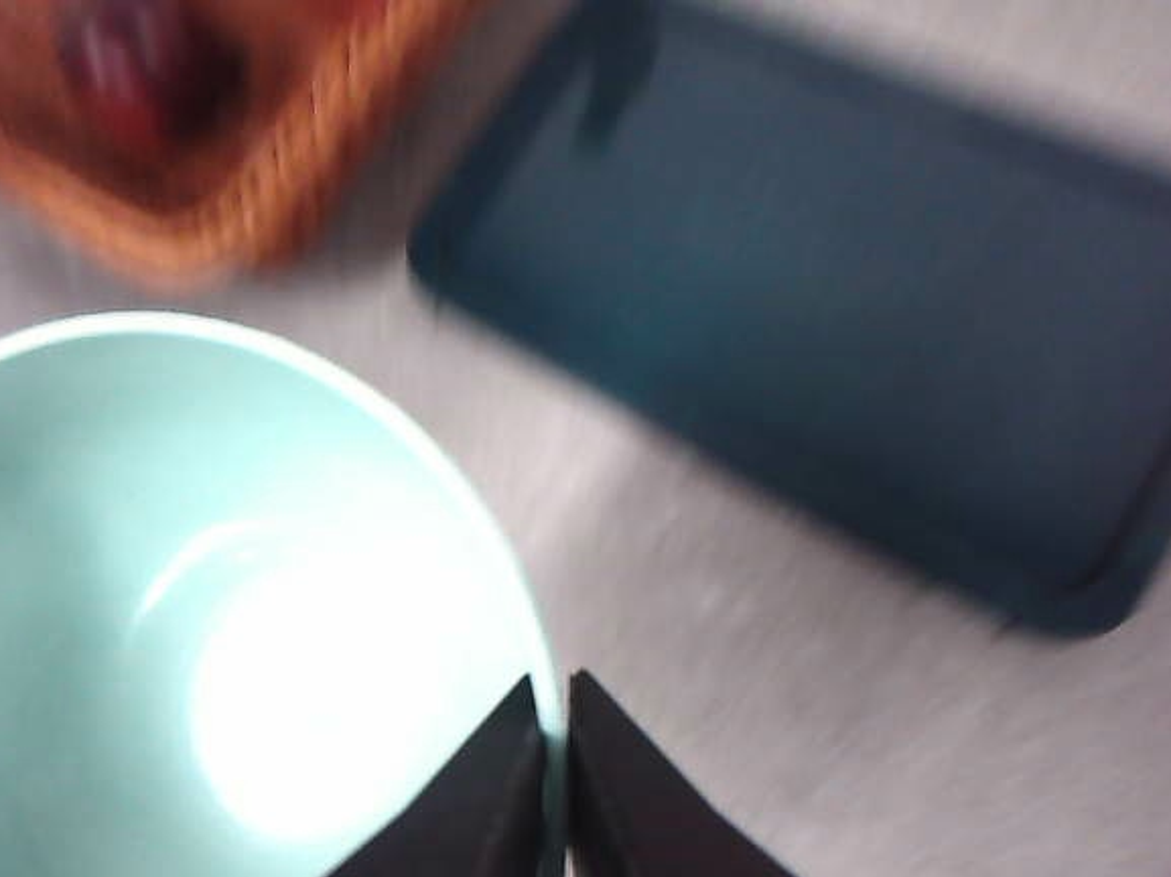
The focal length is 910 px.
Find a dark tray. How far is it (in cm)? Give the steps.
Location: (904, 303)
Edges: (747, 472), (946, 100)
Size in pixels = √((946 - 747)² + (472 - 100)²) = 422 px
Physical size ≈ 14.8 cm
Depth = focal length · physical size / size in pixels = 910 · 14.8 / 422 = 31.9 cm
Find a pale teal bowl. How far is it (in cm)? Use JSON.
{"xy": [208, 608], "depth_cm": 17.0}
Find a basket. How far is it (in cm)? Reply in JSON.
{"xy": [335, 70], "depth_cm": 29.4}
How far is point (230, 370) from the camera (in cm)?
12.7
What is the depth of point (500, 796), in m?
0.088
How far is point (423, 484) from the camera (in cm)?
13.9
